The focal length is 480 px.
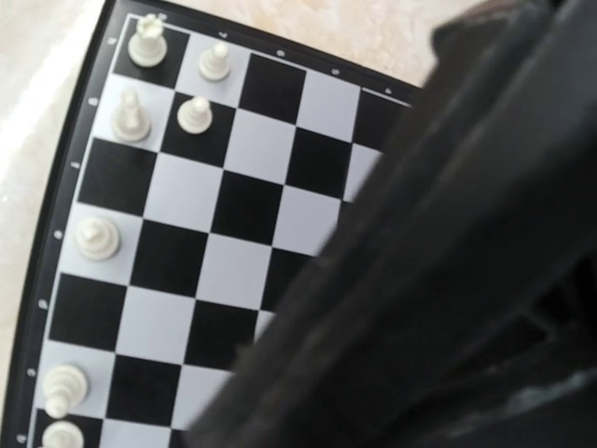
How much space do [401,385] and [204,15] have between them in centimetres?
22.8

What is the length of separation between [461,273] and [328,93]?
221mm

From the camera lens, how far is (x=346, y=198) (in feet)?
0.81

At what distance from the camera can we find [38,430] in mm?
191

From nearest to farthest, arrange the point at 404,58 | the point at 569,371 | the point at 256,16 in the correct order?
the point at 569,371 → the point at 256,16 → the point at 404,58

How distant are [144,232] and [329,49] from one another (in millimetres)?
150

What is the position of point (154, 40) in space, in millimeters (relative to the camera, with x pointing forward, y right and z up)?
(200, -62, 82)

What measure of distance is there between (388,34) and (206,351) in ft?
0.70

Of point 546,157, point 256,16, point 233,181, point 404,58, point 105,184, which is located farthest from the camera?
point 404,58

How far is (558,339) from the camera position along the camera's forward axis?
7.1cm

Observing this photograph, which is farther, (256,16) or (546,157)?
(256,16)

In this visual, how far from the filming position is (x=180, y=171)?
0.721ft

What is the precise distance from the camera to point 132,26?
0.22 m

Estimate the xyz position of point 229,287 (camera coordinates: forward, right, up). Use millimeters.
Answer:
(224, -31, -30)

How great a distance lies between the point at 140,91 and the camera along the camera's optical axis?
0.21 meters

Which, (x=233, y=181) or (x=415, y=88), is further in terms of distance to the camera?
(x=415, y=88)

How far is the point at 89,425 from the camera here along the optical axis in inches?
7.83

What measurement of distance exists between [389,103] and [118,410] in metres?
0.21

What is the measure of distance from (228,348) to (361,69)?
16.4 centimetres

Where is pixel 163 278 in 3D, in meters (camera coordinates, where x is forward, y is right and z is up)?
(0.214, -0.060, -0.025)

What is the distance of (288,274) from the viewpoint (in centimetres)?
23.4

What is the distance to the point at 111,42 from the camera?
0.21 metres

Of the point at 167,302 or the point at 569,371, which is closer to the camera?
the point at 569,371
